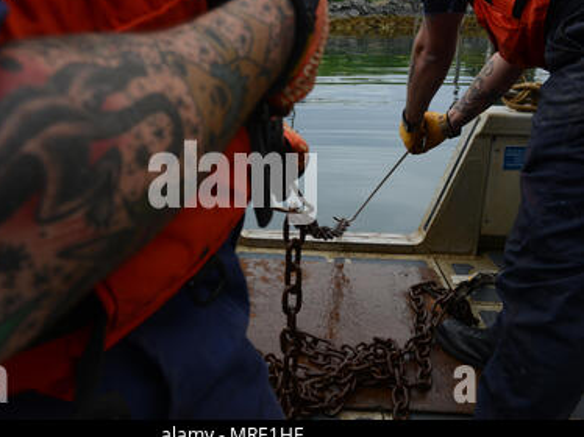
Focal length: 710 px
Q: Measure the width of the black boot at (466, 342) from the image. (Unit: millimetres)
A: About 127 mm.
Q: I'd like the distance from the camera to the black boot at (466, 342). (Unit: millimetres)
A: About 2537 mm.
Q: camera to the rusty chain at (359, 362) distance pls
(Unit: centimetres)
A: About 245.2 cm.
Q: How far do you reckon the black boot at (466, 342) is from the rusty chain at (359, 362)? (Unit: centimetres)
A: About 40.6 cm.
